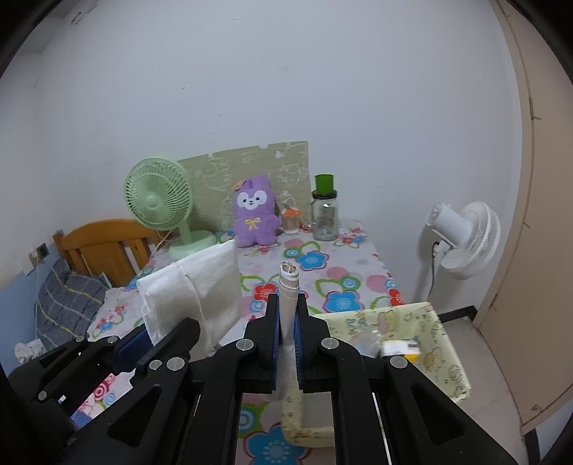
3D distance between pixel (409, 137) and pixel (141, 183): 83.6 centimeters.
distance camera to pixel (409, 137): 59.9 centimeters.
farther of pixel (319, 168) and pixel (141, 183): Pixel (319, 168).
